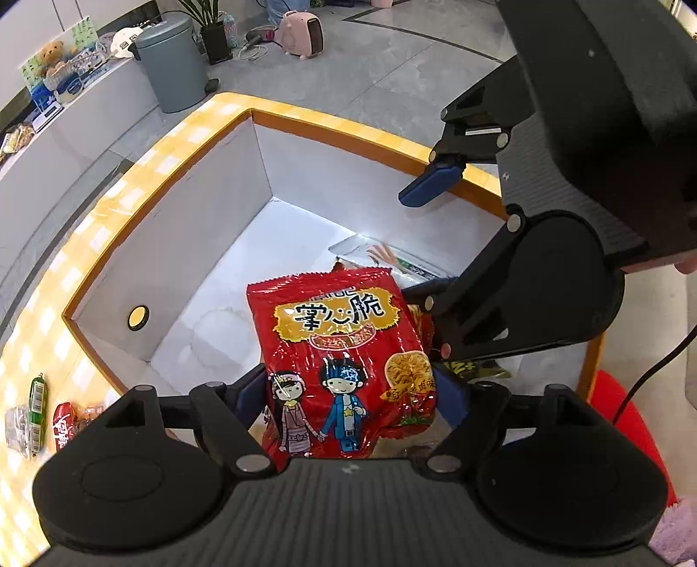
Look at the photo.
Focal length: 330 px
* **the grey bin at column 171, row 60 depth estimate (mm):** 843
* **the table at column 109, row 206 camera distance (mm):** 320
